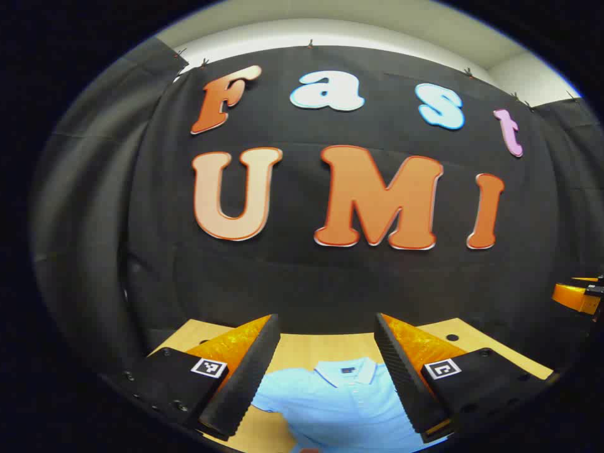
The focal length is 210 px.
the depth at the point at <173, 236> in cm? Looks like 64.5 cm.
the depth at the point at <491, 189> in cm? Looks like 47.2 cm.
the depth at the wooden table @ <329, 345> in cm? Looks like 56.1 cm.
the depth at the point at <448, 320> in cm? Looks like 53.0 cm.
the depth at the point at <179, 263> in cm? Looks like 64.7 cm.
the depth at the point at <192, 164> in cm? Looks like 63.6 cm.
How far away does the point at <402, 111> sit from the point where this was shot in cm? It's roughly 50.2 cm from the lens.
What distance separates the point at <399, 345> from the camera in cm? The depth is 8.7 cm.
